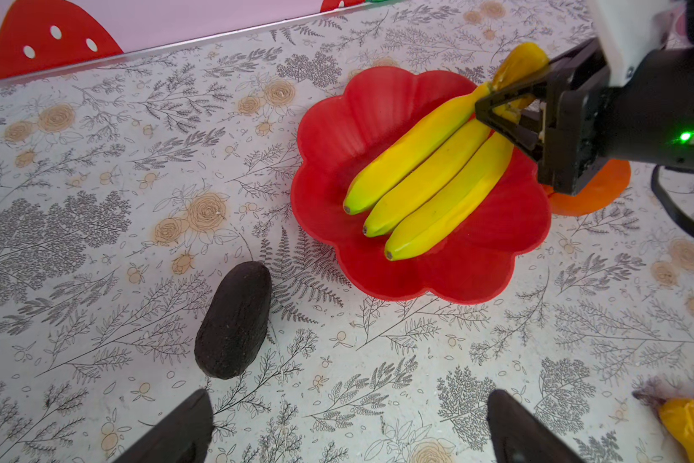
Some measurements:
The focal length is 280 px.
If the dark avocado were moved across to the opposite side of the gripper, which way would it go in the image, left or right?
right
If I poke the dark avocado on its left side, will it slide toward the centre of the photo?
yes
